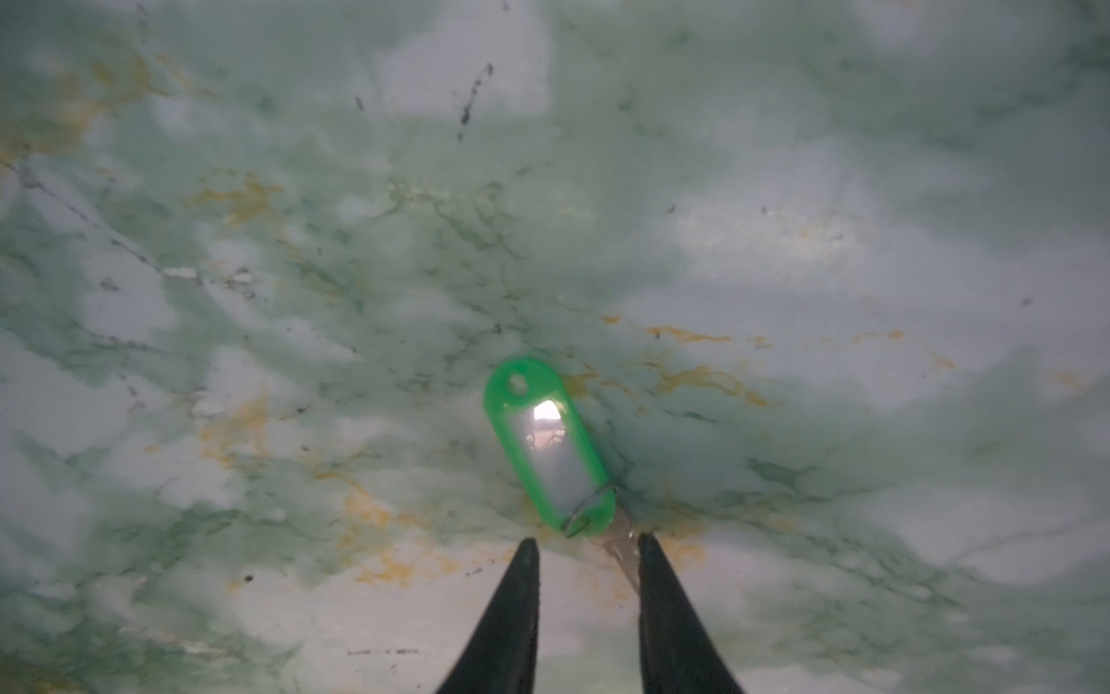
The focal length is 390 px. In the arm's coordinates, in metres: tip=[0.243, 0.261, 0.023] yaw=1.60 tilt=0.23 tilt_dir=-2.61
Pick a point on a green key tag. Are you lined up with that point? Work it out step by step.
Green key tag: at (529, 408)
Going straight down, the gripper lands at: (583, 536)
Error right in the image ≈ -0.013 m
Error up in the image ≈ 0.033 m
Image right, in the arm's axes = (cos(yaw), sin(yaw)) = (cos(1.60), sin(1.60)) = (-0.029, 1.000)
Image up, in the arm's axes = (-sin(yaw), cos(yaw)) = (-1.000, -0.029)
Move = error right · image right + error up · image up = -0.013 · (-0.029, 1.000) + 0.033 · (-1.000, -0.029) = (-0.033, -0.014) m
New position = tip + move = (0.243, 0.261) + (-0.033, -0.014) = (0.210, 0.247) m
Distance to move = √((-0.033)² + (-0.014)²) = 0.036 m
Lined up (within 0.02 m)? 0.036 ≥ 0.02, so no
